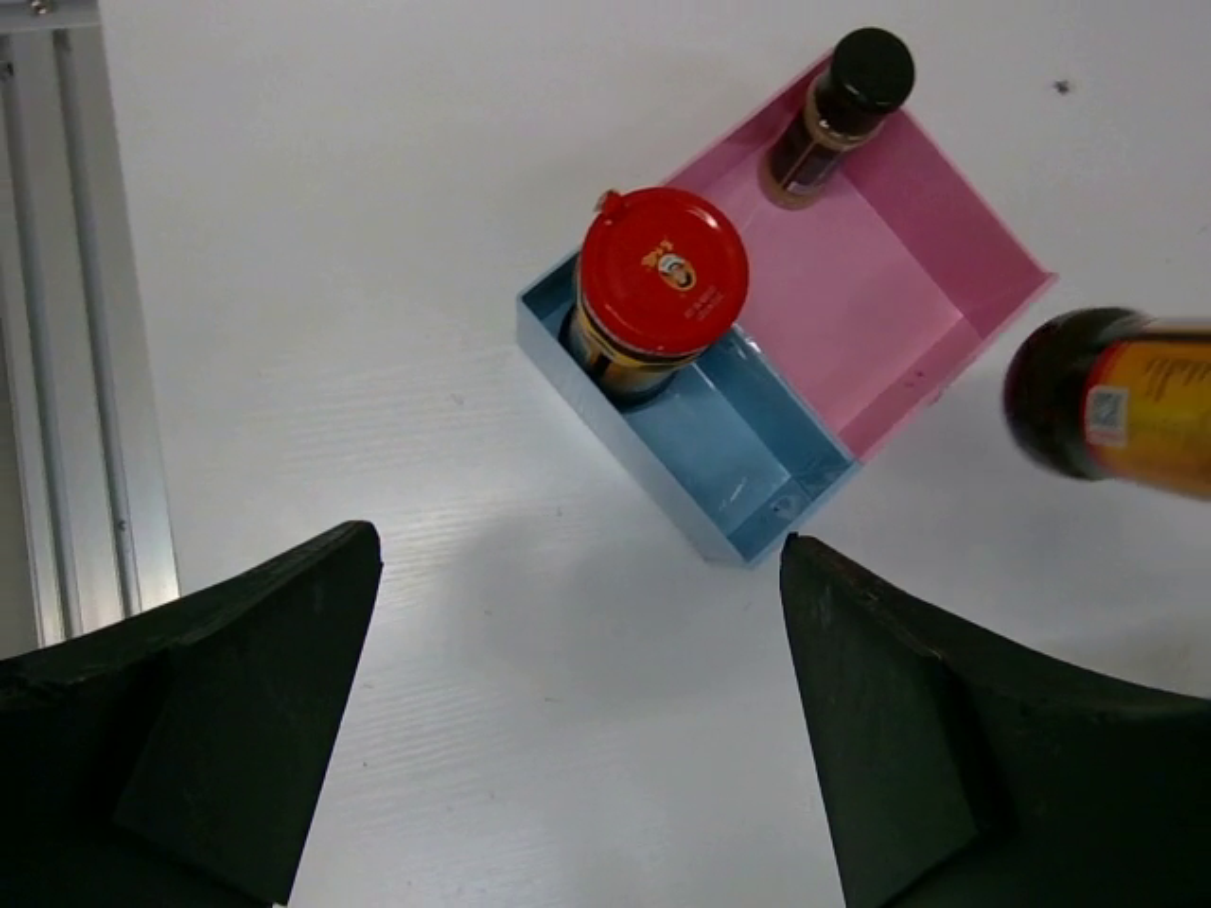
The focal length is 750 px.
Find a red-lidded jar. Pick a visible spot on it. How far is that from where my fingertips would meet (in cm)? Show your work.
Where the fingertips would meet: at (575, 544), depth ≈ 14.9 cm
Red-lidded jar: at (663, 265), depth ≈ 27.8 cm
Forward = object depth - fingertip depth = 27.8 - 14.9 = 12.9 cm
Right of the fingertips ≈ 2.8 cm
Down from the fingertips ≈ -9.0 cm
Total distance = sqrt(forward^2 + right^2 + down^2) = sqrt(12.9^2 + 2.8^2 + (-9.0)^2) = 16.0 cm
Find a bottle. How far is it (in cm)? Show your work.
Location: (1107, 386)
Edge pixels: (1102, 478), (1124, 311)
Span in the image = sqrt((1124 - 1102)^2 + (478 - 311)^2) = 168 px
Physical span ≈ 5.9 cm
Depth = focal length * physical span / span in the image = 750 * 5.9 / 168 = 26.3 cm
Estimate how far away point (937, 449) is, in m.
0.43
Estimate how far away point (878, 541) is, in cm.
42.3
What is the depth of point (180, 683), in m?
0.08
